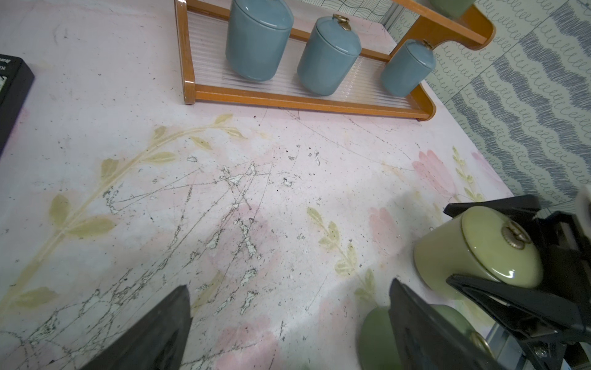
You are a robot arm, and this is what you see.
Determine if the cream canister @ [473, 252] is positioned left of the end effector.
no

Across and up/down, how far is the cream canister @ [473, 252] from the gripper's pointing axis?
right 7.0 inches / down 2.5 inches

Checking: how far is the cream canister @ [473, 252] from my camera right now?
8.0 inches

